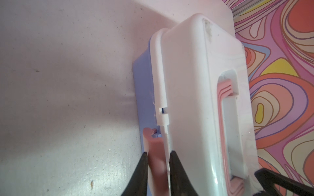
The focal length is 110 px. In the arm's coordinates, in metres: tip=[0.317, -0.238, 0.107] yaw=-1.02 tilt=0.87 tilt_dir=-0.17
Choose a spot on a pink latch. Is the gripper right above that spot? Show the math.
Pink latch: pixel (153, 144)
Going straight down, the gripper lands at: (157, 159)
Error right in the image ≈ -0.004 m
Error up in the image ≈ 0.012 m
Image right, in the arm's axes = (cos(yaw), sin(yaw)) = (cos(-1.02), sin(-1.02)) = (0.523, -0.852)
Image up, in the arm's axes = (-sin(yaw), cos(yaw)) = (0.852, 0.523)
Move = error right · image right + error up · image up = -0.004 · (0.523, -0.852) + 0.012 · (0.852, 0.523) = (0.008, 0.010) m
Target = tip + move = (0.317, -0.238) + (0.008, 0.010) = (0.325, -0.228) m
Length of the move = √(0.008² + 0.010²) = 0.013 m
Lined up (within 0.02 m)? 0.013 < 0.02, so yes
